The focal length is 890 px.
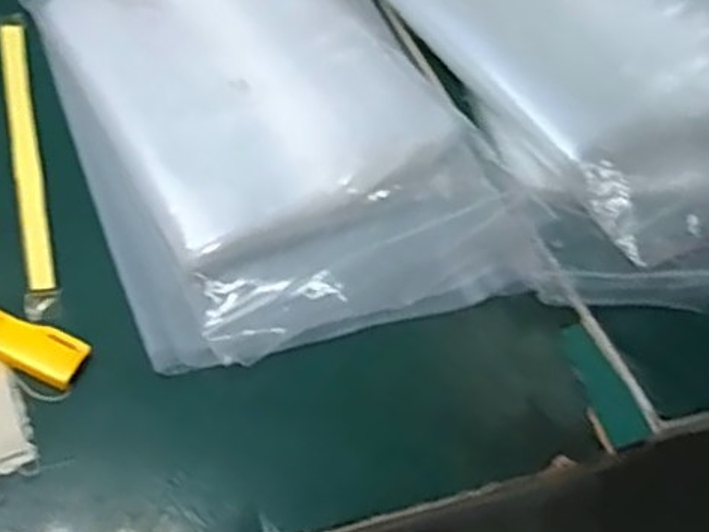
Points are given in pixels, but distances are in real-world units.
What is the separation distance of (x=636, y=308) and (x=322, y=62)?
0.188 metres

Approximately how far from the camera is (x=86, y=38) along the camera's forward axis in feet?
1.494

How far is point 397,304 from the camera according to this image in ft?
1.367

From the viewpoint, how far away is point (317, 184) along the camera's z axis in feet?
1.358

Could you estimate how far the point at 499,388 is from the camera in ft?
1.349

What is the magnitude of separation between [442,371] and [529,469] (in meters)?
0.052

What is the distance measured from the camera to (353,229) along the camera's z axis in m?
0.412

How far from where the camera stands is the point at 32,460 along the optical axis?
1.099 ft

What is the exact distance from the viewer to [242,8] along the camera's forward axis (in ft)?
1.557

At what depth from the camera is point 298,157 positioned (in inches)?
16.73

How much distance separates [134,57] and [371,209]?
0.504 feet

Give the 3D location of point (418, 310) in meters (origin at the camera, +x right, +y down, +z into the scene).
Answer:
(0.025, 0.019, 0.420)

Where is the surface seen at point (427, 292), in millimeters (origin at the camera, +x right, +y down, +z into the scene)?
(29, 11, 423)

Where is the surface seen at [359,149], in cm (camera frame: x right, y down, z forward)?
(0.0, -5.5, 42.6)

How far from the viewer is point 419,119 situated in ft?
1.440

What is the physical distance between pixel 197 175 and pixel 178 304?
0.231ft

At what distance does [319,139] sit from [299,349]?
0.104 meters
